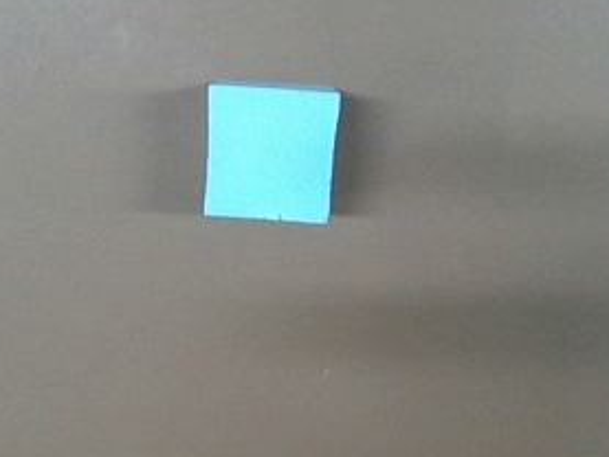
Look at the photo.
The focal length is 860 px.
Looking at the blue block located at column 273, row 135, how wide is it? 5.6cm
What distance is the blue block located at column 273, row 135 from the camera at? 38.6cm
